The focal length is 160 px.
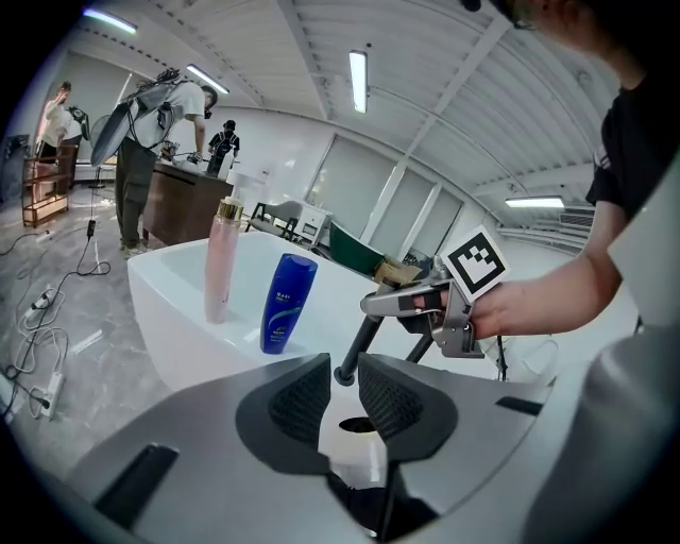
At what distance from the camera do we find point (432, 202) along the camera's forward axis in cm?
335.4

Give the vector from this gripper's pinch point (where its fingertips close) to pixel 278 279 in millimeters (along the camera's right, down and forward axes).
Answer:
(-93, -45, 94)

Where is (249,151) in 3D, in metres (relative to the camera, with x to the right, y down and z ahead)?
(-2.467, -3.201, 3.245)

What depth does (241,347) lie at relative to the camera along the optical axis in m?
0.248

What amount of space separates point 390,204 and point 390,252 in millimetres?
1165

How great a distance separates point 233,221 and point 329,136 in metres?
4.273

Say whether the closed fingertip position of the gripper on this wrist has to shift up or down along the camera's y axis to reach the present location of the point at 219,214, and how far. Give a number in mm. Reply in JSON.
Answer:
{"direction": "up", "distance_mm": 141}

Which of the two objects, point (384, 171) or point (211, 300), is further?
point (384, 171)

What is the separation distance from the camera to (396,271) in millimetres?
2584

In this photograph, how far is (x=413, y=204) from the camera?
11.511 feet

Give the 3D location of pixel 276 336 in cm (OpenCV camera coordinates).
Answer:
(-10.9, 10.4, 24.3)

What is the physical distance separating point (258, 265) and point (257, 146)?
455.1 centimetres

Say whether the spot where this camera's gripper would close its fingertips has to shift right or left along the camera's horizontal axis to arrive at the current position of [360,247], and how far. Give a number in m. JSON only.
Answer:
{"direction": "right", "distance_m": 0.328}

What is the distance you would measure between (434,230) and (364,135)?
2760 mm

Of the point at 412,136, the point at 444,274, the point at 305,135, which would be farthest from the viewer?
the point at 305,135

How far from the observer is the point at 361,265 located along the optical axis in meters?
3.298

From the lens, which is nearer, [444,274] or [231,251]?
[444,274]

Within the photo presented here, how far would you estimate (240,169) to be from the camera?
11.085ft

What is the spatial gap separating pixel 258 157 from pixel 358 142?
2.518 meters

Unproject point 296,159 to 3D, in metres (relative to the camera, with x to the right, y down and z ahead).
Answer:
(-1.113, -2.726, 3.302)

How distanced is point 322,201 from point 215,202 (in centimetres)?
287.3

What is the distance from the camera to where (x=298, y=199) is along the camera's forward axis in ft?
11.769

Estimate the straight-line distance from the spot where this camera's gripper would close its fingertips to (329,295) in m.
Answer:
0.596

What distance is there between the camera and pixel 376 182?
3.408 m

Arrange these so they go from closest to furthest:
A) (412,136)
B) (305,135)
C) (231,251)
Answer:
(231,251) → (412,136) → (305,135)

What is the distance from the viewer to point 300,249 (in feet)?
3.079

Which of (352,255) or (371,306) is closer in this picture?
(371,306)
